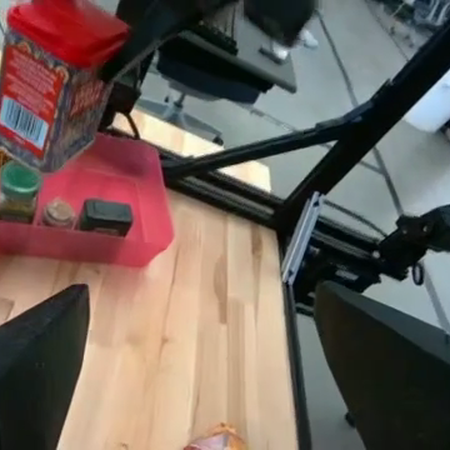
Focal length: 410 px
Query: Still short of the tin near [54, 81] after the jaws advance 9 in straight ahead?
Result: no
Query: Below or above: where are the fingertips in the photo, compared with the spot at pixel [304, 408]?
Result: The fingertips appear above the spot at pixel [304, 408] in the photo.
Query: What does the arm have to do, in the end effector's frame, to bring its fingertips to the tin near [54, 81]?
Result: Move 6.7 cm to the left, 5.6 cm up and 11.8 cm forward.
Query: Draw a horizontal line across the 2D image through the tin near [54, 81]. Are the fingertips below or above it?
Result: In the 2D image, the fingertips are below the tin near [54, 81].
